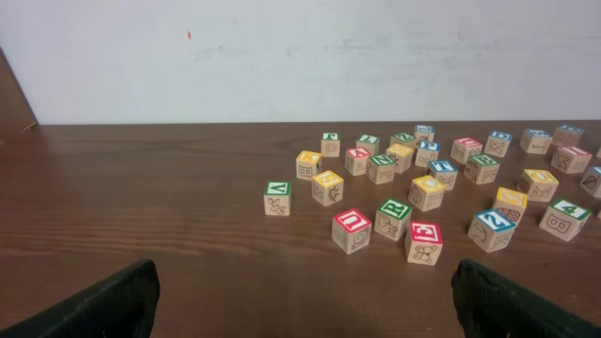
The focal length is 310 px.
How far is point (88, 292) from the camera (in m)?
0.073
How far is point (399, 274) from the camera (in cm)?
29.5
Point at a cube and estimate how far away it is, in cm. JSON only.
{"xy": [351, 224], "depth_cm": 31.2}
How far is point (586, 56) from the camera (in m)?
0.551
